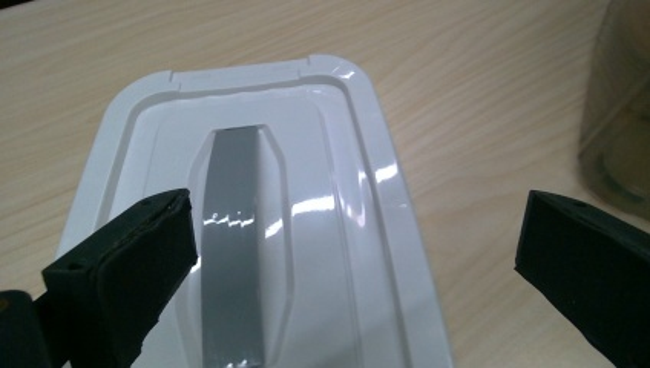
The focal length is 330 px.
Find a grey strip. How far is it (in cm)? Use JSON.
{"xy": [230, 308], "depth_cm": 14.1}
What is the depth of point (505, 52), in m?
0.24
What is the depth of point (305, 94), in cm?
21.7
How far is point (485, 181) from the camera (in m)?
0.18
